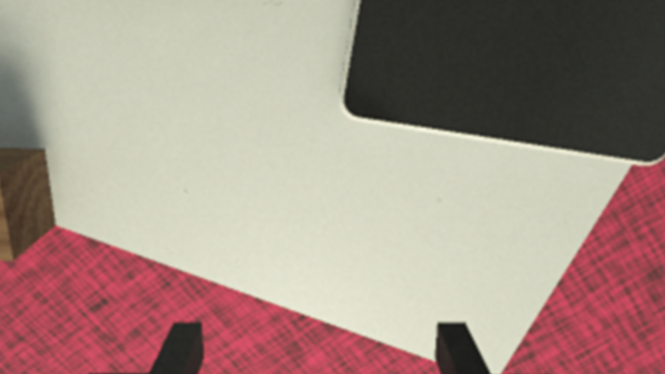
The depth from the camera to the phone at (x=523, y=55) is 0.237 m.
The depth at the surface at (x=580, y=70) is 0.239 m.
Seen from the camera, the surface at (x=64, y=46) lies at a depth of 0.239 m.
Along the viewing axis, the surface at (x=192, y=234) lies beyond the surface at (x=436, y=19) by 0.039 m.
